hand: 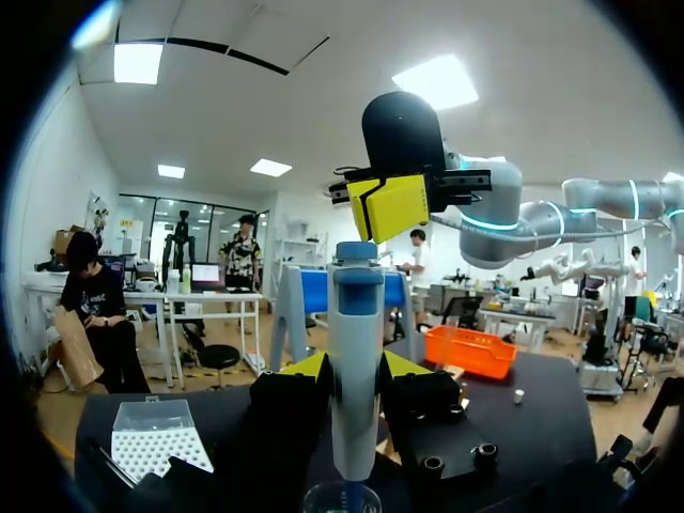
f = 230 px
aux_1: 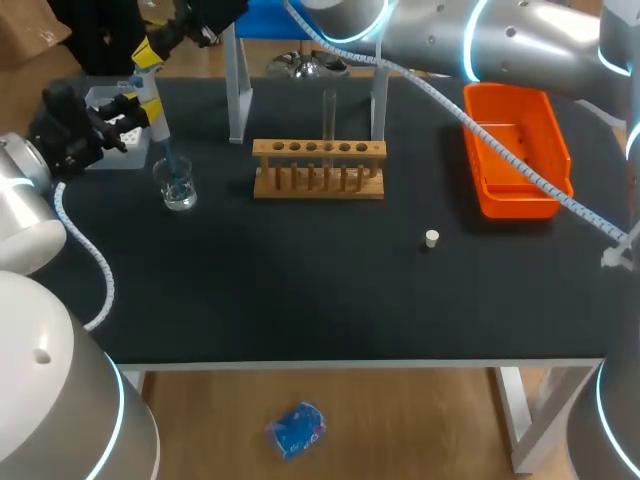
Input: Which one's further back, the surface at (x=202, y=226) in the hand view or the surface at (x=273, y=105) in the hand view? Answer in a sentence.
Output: Of the surface at (x=202, y=226) in the hand view and the surface at (x=273, y=105) in the hand view, the one farther from the camera is the surface at (x=202, y=226) in the hand view.
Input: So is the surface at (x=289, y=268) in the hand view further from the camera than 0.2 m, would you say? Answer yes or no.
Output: Yes
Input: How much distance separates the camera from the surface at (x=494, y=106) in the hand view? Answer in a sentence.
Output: The distance between the lens and the surface at (x=494, y=106) in the hand view is 1.44 m.
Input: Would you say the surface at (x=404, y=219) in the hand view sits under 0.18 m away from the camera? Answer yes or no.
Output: Yes
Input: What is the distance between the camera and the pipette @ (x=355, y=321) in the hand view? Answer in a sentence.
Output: The depth of the pipette @ (x=355, y=321) in the hand view is 0.10 m.
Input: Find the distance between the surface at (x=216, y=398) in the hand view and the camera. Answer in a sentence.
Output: The surface at (x=216, y=398) in the hand view lies at roughly 0.33 m from the camera.
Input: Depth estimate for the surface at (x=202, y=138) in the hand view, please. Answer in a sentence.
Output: From where the picture was taken, the surface at (x=202, y=138) in the hand view is about 2.27 m away.
